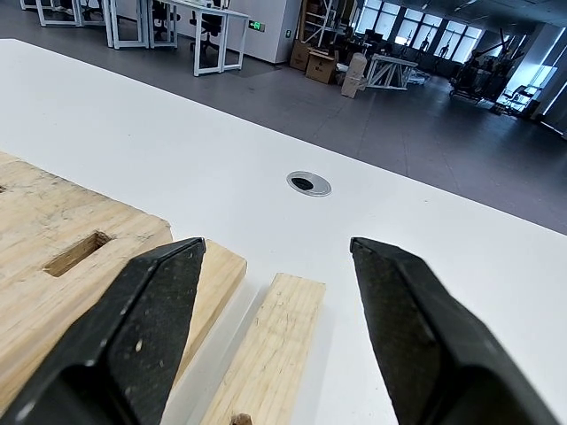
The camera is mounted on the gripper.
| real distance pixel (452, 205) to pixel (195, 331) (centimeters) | 37.0 |
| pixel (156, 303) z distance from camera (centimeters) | 6.9 |
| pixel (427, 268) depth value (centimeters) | 6.5 |
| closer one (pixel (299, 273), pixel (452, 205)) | pixel (299, 273) |
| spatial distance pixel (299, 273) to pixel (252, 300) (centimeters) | 5.0 |
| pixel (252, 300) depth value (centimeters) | 19.1 |
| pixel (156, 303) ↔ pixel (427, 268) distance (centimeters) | 6.8 |
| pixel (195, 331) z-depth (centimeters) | 14.9 |
